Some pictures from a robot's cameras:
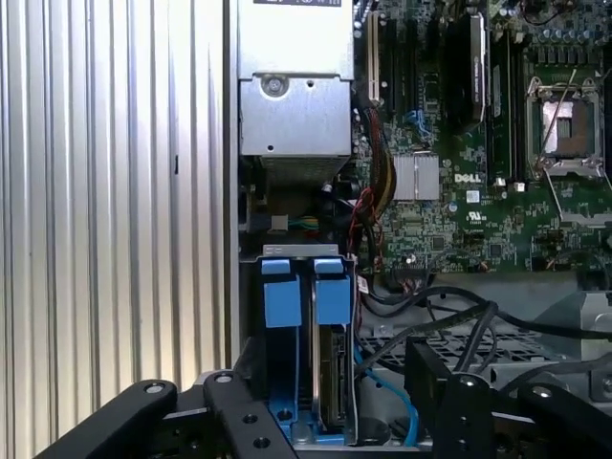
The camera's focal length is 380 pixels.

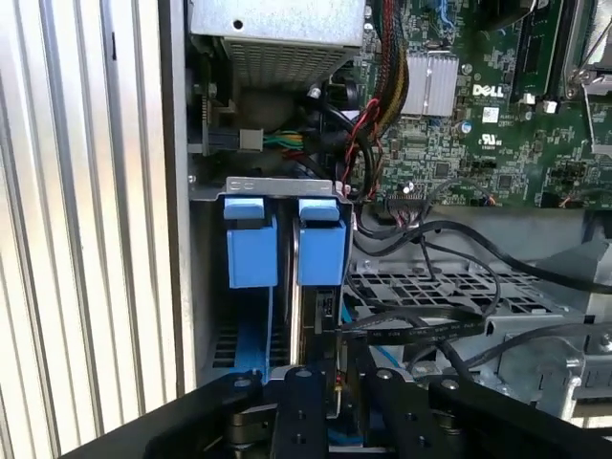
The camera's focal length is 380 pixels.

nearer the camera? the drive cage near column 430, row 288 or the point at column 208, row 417 the point at column 208, row 417
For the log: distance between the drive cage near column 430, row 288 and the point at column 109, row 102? 28.3 cm
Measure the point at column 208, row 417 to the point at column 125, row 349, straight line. 28.1 cm
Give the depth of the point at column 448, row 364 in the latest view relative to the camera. 25.3 cm
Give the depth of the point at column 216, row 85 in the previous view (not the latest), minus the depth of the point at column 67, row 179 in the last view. 8.8 cm
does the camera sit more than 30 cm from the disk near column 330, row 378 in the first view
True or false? false
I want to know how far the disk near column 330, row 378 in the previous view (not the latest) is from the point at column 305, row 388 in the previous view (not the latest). 3.7 cm
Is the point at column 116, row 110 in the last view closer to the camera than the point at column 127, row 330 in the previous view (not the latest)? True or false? true
